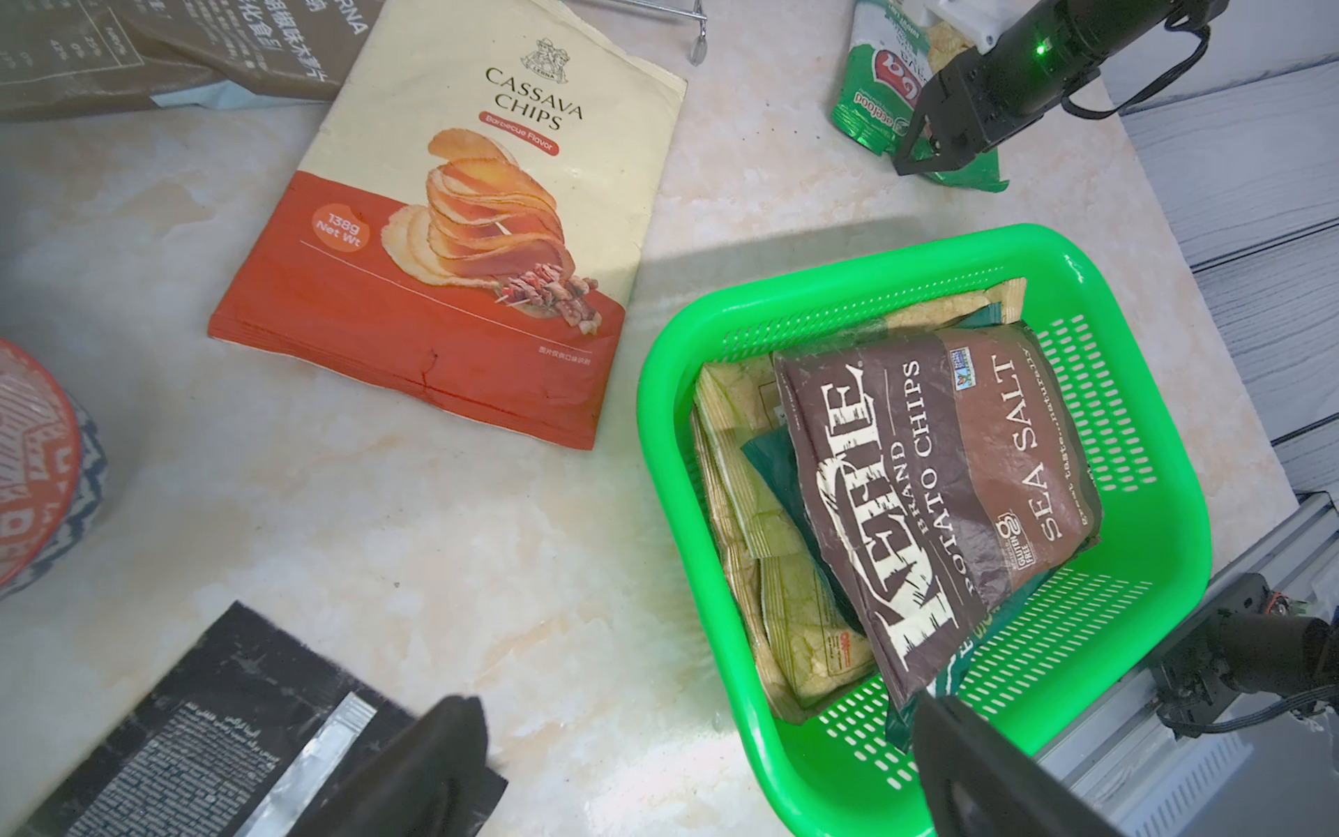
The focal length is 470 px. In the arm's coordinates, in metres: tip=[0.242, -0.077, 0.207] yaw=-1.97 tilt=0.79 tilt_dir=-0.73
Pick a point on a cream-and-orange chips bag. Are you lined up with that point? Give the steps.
Cream-and-orange chips bag: at (439, 271)
Going straight down, the gripper lands at: (583, 623)
Gap right in the picture ≈ -0.094 m
Gap up in the picture ≈ 0.184 m
Picture right, in the arm's axes = (cos(yaw), sin(yaw)) = (cos(-1.97), sin(-1.97)) = (-0.389, -0.921)
Picture up, in the arm's axes = (-sin(yaw), cos(yaw)) = (0.921, -0.389)
Move = gap right × picture right + gap up × picture up = -0.094 × (-0.389, -0.921) + 0.184 × (0.921, -0.389) = (0.206, 0.015) m
Goal = tip + move = (0.242, -0.077) + (0.206, 0.015) = (0.448, -0.062) m
Length of the move = √(0.206² + 0.015²) = 0.207 m
Lined up (within 0.02 m)? 0.207 ≥ 0.02, so no
